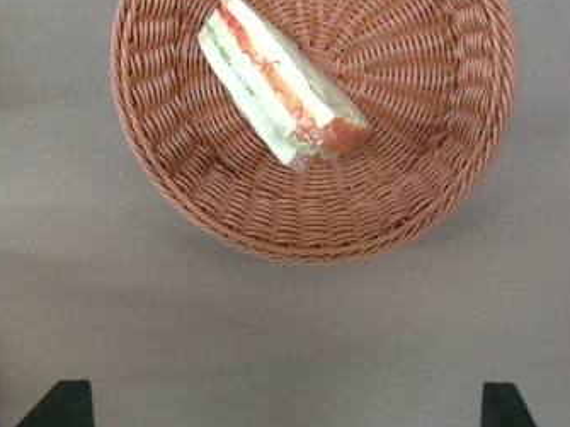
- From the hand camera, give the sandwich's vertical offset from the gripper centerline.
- Just 7.2cm up.
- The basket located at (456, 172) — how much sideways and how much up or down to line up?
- 10.1cm right and 0.2cm up in the gripper's own frame.
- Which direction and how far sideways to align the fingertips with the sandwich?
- I'd say 2.9cm left.
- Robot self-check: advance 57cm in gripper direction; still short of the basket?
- No.
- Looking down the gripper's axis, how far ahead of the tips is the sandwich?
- I'd say 28.7cm.
